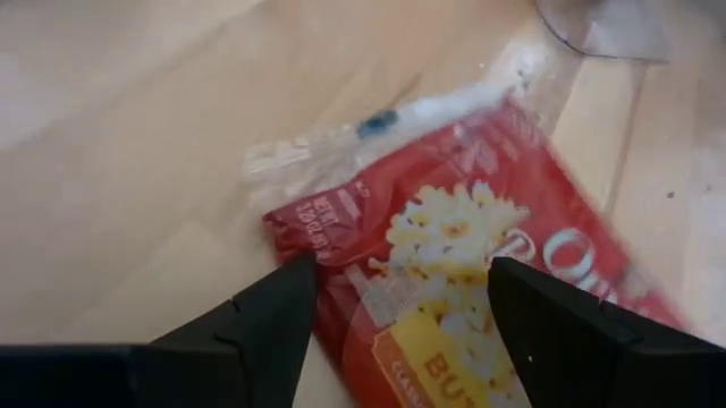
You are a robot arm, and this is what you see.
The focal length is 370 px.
[INFO] the spot at column 380, row 219 z-depth: 11 cm.
[INFO] depth at the spot at column 506, row 69: 17 cm.
[INFO] lens-to-spot at column 641, row 85 distance: 22 cm.
[INFO] distance from camera to the spot at column 366, row 24: 15 cm.
